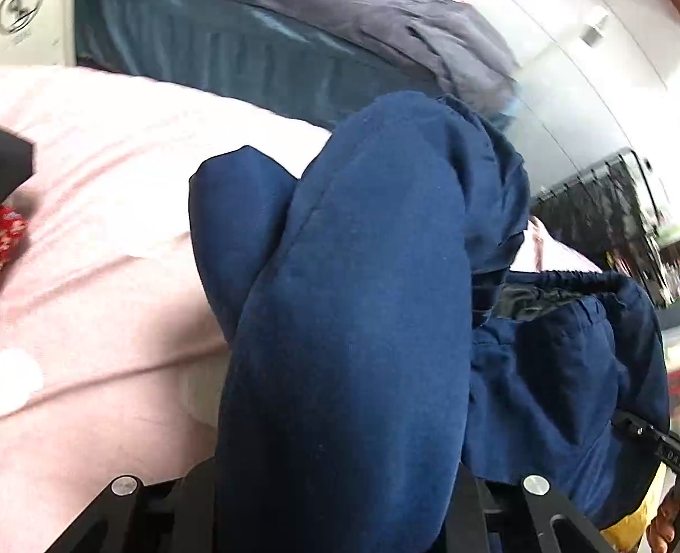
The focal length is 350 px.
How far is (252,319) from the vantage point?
73mm

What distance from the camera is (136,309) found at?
0.884 feet

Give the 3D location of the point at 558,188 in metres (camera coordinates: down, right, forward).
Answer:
(-0.397, 0.941, 1.252)

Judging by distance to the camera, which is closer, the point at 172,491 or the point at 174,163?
the point at 172,491

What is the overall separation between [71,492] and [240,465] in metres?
0.29

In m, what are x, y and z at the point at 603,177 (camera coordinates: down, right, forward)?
(-0.403, 1.004, 1.007)

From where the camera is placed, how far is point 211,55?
813 millimetres

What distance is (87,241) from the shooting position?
0.853ft

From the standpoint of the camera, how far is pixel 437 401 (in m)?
0.07

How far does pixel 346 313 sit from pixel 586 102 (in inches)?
60.33

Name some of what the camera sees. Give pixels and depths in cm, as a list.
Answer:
- pink bed cover (95, 241): 26.3 cm
- large navy blue jacket (367, 321): 6.8 cm

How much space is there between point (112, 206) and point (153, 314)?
113 mm

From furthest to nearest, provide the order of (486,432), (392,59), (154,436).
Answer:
1. (392,59)
2. (154,436)
3. (486,432)

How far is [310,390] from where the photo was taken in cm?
6.2

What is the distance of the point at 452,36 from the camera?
66.4 cm

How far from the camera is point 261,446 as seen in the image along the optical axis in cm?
6.2

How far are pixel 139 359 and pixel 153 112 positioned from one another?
0.901 feet

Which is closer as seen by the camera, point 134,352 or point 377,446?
point 377,446
